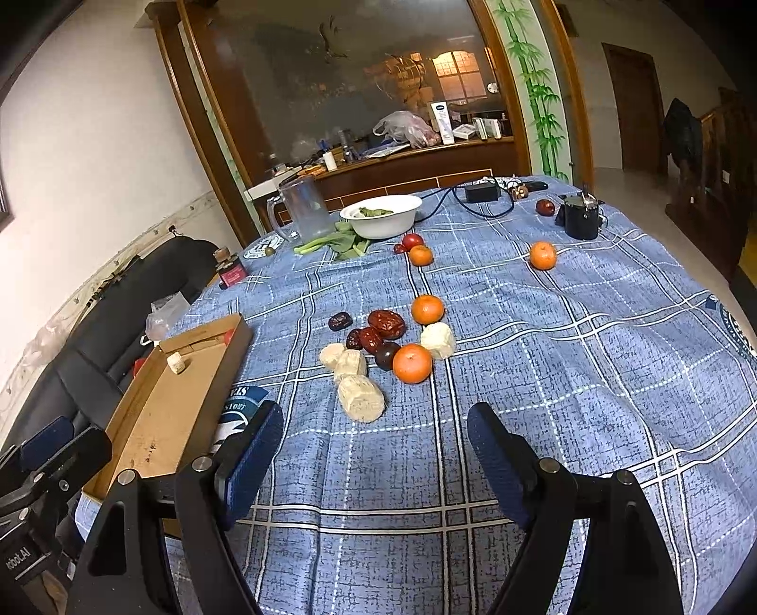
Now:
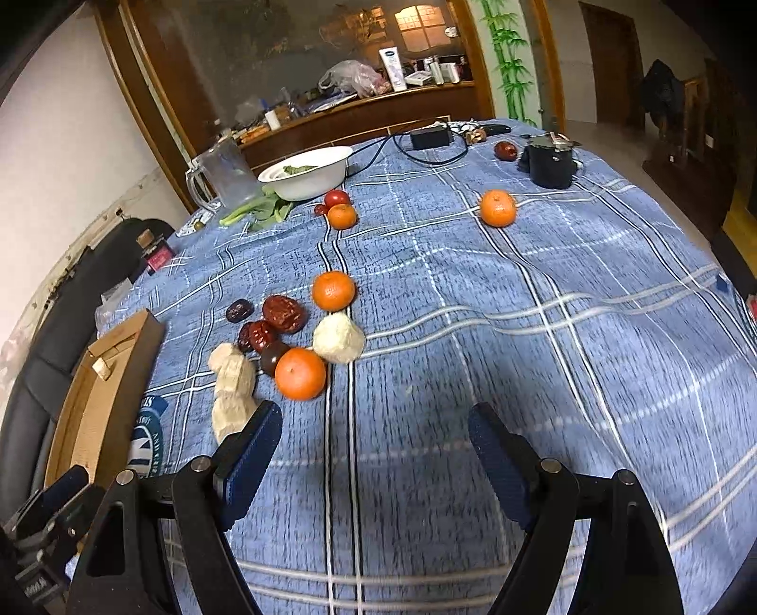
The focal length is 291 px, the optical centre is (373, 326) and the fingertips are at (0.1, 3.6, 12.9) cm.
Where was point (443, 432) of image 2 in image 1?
[518, 399]
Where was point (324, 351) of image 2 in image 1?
[432, 347]
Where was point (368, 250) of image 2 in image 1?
[450, 282]
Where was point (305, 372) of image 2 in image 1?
[422, 360]
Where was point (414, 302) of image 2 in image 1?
[490, 319]
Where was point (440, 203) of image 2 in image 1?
[498, 250]
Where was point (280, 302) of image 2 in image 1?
[388, 314]
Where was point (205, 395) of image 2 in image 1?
[312, 384]
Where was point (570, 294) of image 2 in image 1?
[595, 314]
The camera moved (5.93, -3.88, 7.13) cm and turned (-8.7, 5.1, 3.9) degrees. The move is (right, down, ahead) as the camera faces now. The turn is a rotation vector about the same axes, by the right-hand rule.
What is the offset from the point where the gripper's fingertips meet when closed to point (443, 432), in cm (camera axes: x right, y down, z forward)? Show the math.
Match in image 1: (518, 399)
Lens distortion: large, but it mostly cancels out here
With the camera's turn undone = (518, 399) rotated by (8.7, -5.1, -3.9) degrees = (487, 343)
Shift in y = 343 − 432 = -89 px
Pixels from centre = 343 − 326 = 17 px
Depth = (focal length × move down − pixels from centre × move ahead) / shift = (291 × (-3.88) − 17 × 7.13) / (-89) = (-1129.08 − 121.21) / (-89) = -1250.29 / (-89) = 14.0 cm
Right of the camera ≈ 3.6 cm
Down from the camera ≈ 5.4 cm
Offset = (right, down, depth) − fingertips = (3.6, 5.4, 14.0) − (0.1, 3.6, 12.9) = (3.5, 1.8, 1.1) cm
Would closing now pinch that exact spot? no
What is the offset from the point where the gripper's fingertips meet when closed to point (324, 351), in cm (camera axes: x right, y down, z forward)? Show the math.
Match in image 1: (432, 347)
Lens distortion: small
With the camera's turn undone = (432, 347) rotated by (8.7, -5.1, -3.9) degrees = (405, 300)
Shift in x = 405 − 324 = 81 px
Pixels from centre = 405 − 373 = 32 px
Depth = (focal length × move right − pixels from centre × move ahead) / shift = (291 × 5.93 − 32 × 7.13) / 81 = (1725.63 − 228.16) / 81 = 1497.47 / 81 = 18.5 cm
Right of the camera = (x − centre x) × depth / focal length = (324 − 373) × 18.5 / 291 = -3.1 cm
Down from the camera = (y − centre y) × depth / focal length = (351 − 326) × 18.5 / 291 = 1.6 cm
Offset = (right, down, depth) − fingertips = (-3.1, 1.6, 18.5) − (0.1, 3.6, 12.9) = (-3.2, -2.0, 5.6) cm
Would closing now pinch that exact spot? no
